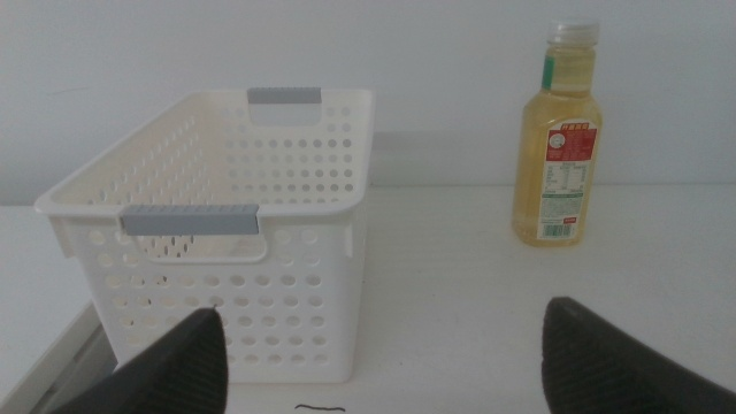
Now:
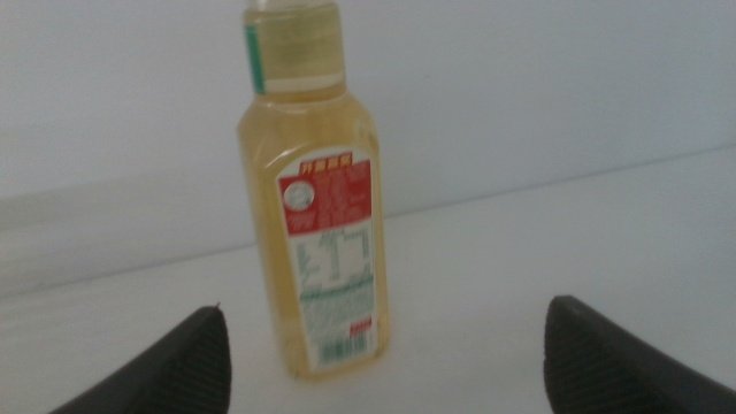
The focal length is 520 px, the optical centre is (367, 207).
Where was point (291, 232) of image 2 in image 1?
[547, 158]
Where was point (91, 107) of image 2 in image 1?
[423, 91]
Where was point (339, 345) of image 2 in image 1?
[555, 228]
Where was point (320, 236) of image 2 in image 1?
[561, 163]
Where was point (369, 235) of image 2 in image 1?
[587, 169]
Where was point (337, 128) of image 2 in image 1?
[583, 109]
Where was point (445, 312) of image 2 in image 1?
[617, 236]
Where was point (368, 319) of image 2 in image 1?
[574, 218]
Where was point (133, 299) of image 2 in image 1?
[424, 202]
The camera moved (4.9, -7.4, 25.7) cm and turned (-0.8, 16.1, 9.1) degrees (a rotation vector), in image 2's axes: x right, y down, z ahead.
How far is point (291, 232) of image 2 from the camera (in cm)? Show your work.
Match in image 1: (547, 158)
Lens distortion: small
Without the rotation = (547, 158) rotated by (0.8, -16.1, -9.1) degrees = (385, 138)
Parallax in x = 385 - 291 = 94 px
Pixels from centre = 385 - 367 = 18 px
Depth = (focal length * move right - pixels from centre * move ahead) / parallax = (520 * 4.9 - 18 * 25.7) / 94 = (2548 - 462.6) / 94 = 2085.4 / 94 = 22.2 cm
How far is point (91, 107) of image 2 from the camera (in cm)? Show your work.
Match in image 1: (423, 91)
Lens distortion: small
Without the rotation = (423, 91) rotated by (0.8, -16.1, -9.1) degrees = (256, 86)
Parallax in x = 256 - 91 = 165 px
Pixels from centre = 256 - 367 = -111 px
Depth = (focal length * move right - pixels from centre * move ahead) / parallax = (520 * 4.9 - (-111) * 25.7) / 165 = (2548 - (-2852.7)) / 165 = 5400.7 / 165 = 32.7 cm
